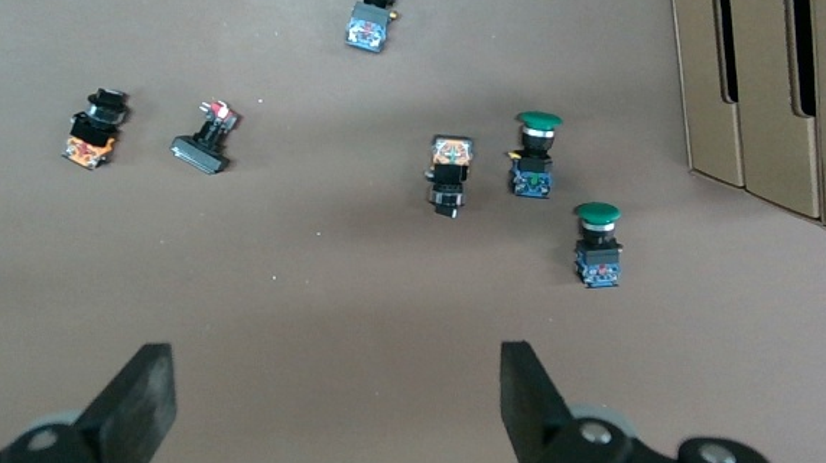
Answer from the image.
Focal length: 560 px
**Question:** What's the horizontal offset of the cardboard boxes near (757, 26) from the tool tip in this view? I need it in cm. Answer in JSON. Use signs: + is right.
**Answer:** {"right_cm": 29.3}

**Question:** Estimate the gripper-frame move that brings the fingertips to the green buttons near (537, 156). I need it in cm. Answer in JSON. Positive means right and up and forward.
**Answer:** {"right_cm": 16.9, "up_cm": 1.8, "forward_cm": 36.1}

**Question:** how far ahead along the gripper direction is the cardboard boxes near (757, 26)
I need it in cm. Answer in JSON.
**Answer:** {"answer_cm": 25.2}

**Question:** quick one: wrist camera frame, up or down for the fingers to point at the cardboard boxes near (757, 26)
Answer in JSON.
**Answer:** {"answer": "up"}

